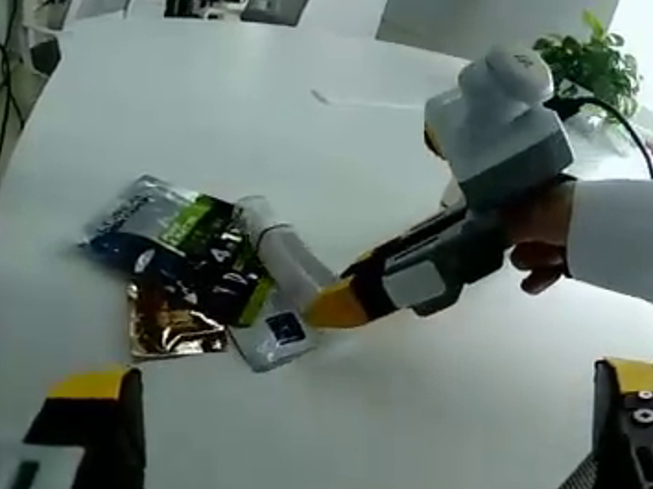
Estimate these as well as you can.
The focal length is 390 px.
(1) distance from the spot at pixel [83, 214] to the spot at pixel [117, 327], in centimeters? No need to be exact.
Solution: Estimated: 12 centimeters.
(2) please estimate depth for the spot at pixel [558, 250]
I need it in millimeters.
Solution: Around 186 millimeters.
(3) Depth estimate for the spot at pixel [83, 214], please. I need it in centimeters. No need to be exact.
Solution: Its depth is about 29 centimeters.
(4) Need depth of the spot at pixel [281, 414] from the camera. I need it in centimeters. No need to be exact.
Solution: Around 21 centimeters.
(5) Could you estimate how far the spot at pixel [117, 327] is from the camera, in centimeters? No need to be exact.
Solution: 23 centimeters.
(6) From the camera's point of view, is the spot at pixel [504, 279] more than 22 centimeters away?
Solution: Yes
